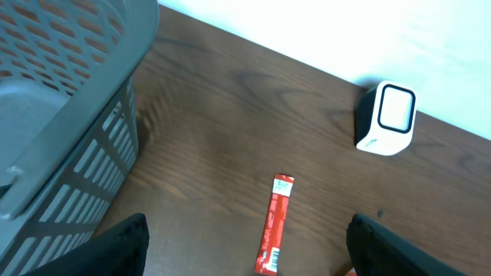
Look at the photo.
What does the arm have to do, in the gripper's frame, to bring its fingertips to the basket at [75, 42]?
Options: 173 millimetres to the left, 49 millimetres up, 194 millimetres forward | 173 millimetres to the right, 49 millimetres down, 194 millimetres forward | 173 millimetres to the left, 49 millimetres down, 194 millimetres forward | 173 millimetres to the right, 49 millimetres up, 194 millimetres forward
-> 173 millimetres to the left, 49 millimetres up, 194 millimetres forward
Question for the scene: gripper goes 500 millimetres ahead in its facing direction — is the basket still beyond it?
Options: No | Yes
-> No
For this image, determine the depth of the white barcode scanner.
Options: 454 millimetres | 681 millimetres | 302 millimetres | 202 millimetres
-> 454 millimetres
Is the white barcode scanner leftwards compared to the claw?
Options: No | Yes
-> No
